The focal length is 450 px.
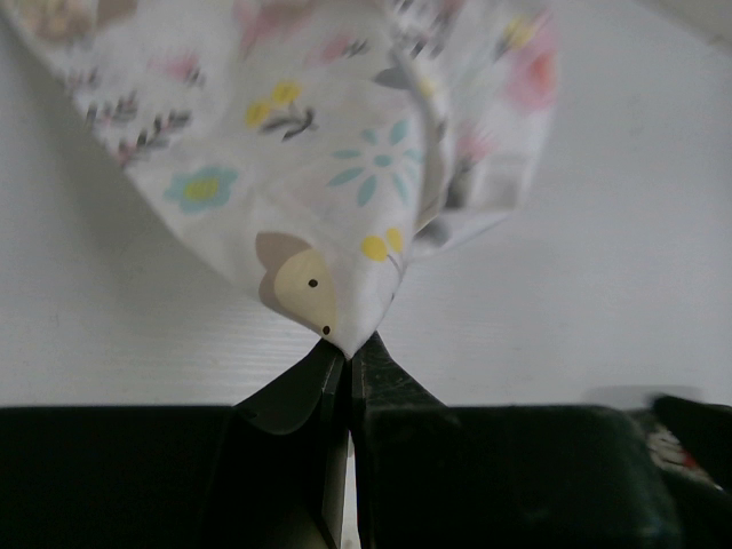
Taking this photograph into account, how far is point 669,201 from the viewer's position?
46.1 centimetres

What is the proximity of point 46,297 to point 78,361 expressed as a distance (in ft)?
0.111

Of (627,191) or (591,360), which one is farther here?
(627,191)

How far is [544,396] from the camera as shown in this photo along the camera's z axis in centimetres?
35.7

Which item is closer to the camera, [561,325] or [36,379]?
[36,379]

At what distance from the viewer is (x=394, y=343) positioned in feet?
0.972

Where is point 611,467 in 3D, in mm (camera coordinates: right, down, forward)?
(17, 13, 31)

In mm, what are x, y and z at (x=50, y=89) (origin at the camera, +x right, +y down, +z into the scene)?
(-157, -94, 218)

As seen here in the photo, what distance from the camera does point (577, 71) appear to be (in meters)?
0.406

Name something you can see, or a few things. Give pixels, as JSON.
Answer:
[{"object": "cloth", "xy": [333, 150]}]

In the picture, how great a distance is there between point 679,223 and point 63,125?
1.773 ft

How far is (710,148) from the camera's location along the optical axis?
50.9 centimetres

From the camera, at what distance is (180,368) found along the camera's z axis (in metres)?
0.234

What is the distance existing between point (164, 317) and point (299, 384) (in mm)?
170

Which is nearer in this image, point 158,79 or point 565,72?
point 158,79

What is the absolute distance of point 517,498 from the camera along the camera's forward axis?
0.030m

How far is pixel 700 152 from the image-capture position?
1.634 ft

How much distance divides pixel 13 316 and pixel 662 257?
1.717ft
